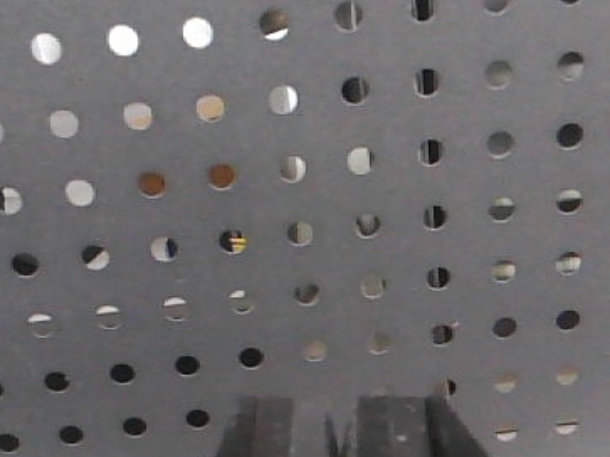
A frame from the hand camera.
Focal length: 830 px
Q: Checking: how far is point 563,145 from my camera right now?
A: approx. 18.6 cm
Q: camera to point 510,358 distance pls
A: approx. 20.4 cm
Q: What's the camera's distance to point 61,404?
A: approx. 20.5 cm
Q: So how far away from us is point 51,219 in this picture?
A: approx. 18.7 cm
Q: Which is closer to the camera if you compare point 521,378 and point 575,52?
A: point 575,52
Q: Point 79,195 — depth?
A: approx. 18.5 cm
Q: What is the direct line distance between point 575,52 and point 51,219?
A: approx. 12.0 cm
